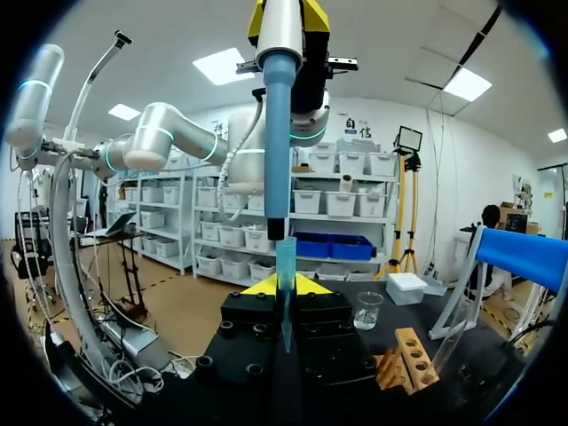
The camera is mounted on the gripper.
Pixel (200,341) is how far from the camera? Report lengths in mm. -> 1037mm.
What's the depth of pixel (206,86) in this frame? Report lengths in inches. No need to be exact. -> 82in.
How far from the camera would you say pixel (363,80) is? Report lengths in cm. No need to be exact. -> 180cm.
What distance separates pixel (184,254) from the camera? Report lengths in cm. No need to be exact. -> 233cm.
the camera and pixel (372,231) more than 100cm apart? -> Yes.
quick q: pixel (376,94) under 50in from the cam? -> No.
